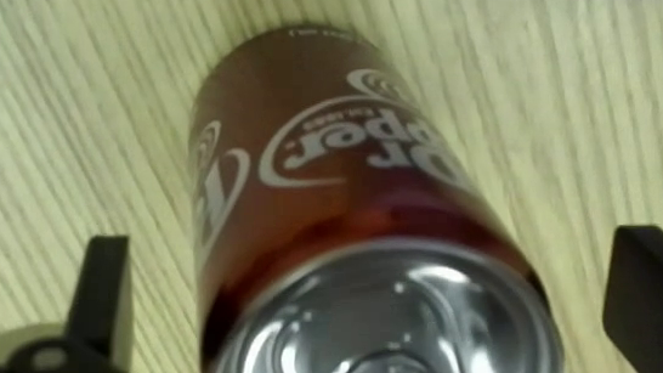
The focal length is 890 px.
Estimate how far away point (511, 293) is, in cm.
13.0
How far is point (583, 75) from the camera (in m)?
0.227
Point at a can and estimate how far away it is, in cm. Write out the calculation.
Pixel: (381, 348)
Opposite edges: (197, 258), (504, 230)
Size in the image = sqrt((504 - 197)**2 + (258 - 230)**2) = 308 px
Real size ~ 5.0 cm
Distance = focal length * real size / size in the image = 890 * 5.0 / 308 = 14.4 cm
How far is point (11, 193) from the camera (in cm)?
23.6
